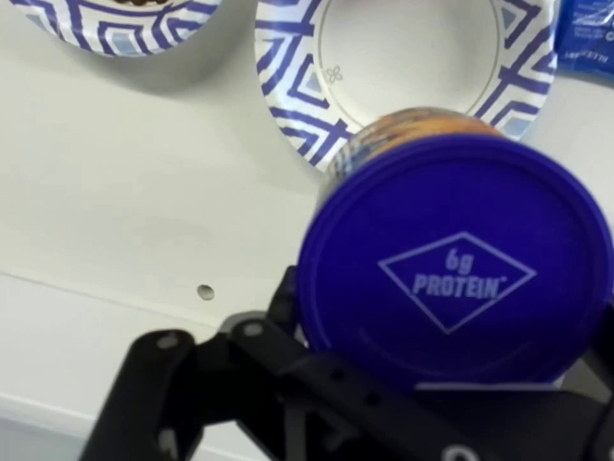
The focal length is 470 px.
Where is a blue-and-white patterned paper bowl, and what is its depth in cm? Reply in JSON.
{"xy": [361, 58], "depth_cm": 26.6}
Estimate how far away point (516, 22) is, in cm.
23.2
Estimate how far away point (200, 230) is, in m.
0.331
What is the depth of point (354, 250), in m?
0.124
